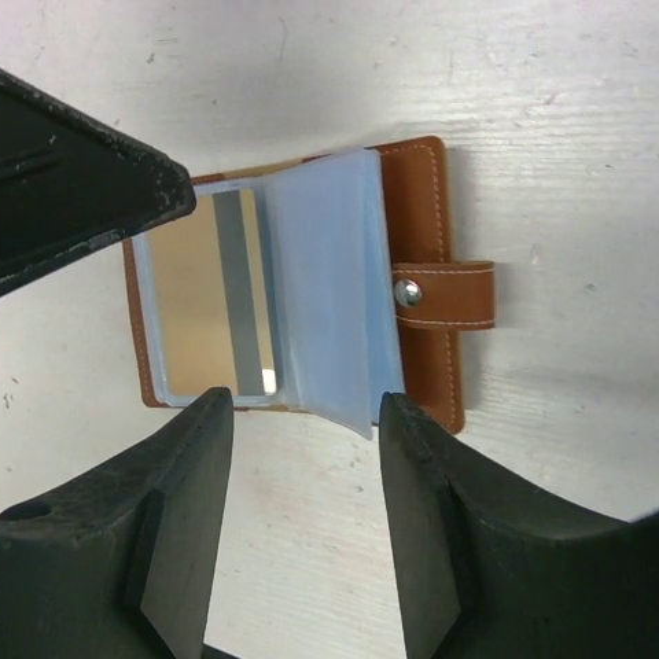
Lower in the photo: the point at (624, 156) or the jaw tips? The jaw tips are lower in the photo.
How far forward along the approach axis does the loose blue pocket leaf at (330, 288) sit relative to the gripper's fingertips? Around 7.0cm forward.
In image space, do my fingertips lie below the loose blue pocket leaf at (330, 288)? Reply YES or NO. YES.
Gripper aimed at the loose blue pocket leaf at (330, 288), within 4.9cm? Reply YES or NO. YES.
